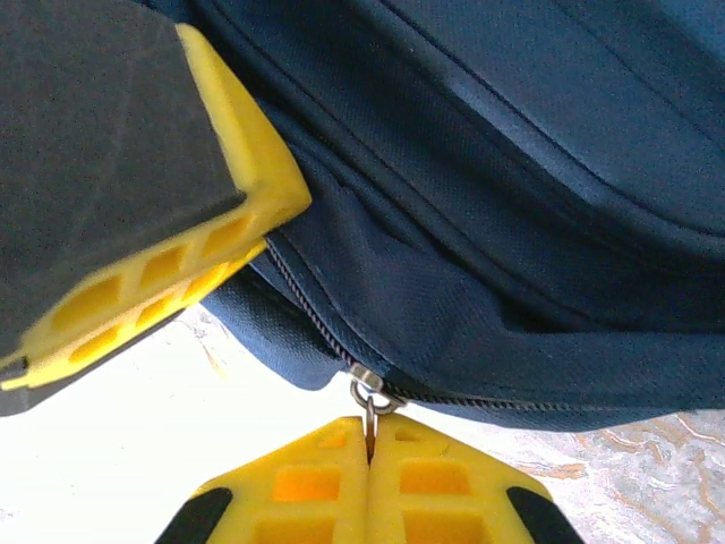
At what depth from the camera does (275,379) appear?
183 millimetres

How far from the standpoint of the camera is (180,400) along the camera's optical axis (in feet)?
0.624

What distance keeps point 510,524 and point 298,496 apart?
0.115ft

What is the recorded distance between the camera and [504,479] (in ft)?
0.213

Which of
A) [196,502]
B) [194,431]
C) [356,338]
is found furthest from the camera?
[194,431]

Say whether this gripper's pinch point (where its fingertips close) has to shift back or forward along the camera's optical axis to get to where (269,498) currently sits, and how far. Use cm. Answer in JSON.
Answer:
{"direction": "back", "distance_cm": 3.0}

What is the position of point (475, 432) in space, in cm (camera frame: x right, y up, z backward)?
(4.2, -6.1, -16.7)

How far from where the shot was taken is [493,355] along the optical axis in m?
0.114

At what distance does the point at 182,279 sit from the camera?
0.082m

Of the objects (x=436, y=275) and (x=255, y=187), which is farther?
(x=436, y=275)

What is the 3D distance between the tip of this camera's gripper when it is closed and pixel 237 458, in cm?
11.4

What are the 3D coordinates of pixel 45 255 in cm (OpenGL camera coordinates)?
(-3.4, 0.2, -4.7)

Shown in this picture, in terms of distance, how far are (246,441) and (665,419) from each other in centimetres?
16.0

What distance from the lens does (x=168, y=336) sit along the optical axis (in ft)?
0.631

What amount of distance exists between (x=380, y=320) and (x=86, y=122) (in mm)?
74

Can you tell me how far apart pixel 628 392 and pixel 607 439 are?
5.7 centimetres

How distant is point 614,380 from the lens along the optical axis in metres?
0.114

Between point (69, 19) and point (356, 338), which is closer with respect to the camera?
point (69, 19)

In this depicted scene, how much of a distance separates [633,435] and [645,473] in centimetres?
1.3

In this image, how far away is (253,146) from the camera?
0.241 ft

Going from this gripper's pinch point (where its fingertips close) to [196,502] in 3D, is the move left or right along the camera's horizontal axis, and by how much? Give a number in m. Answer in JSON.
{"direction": "left", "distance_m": 0.024}

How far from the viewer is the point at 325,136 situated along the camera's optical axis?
5.54 inches

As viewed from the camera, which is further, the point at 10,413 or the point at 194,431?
the point at 194,431

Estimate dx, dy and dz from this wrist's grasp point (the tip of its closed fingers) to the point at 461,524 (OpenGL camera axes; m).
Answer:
(0.012, 0.002, 0.034)

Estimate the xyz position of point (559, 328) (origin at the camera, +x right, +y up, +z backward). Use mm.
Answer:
(60, -17, -135)

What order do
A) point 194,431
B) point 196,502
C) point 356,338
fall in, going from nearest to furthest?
point 196,502
point 356,338
point 194,431

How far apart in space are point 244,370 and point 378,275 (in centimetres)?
9.5
